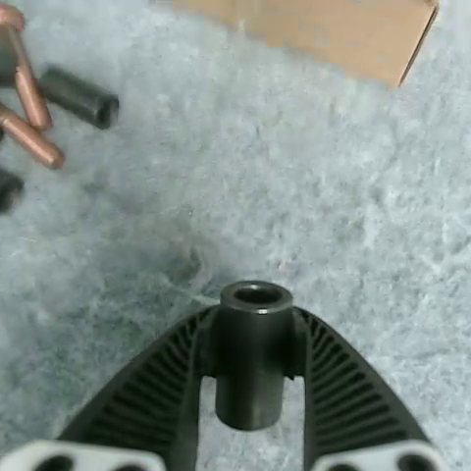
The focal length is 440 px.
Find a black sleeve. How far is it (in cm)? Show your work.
Location: (250, 378)
Endpoints: (253, 430), (258, 281)
Apparent size = sqrt((258 - 253)**2 + (430 - 281)**2) = 149 px
Physical size ~ 3.8 cm
Depth = focal length * physical size / apparent size = 440 * 3.8 / 149 = 11.2 cm
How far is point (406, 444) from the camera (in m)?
0.077
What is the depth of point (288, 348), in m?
0.113
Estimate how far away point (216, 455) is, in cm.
16.0
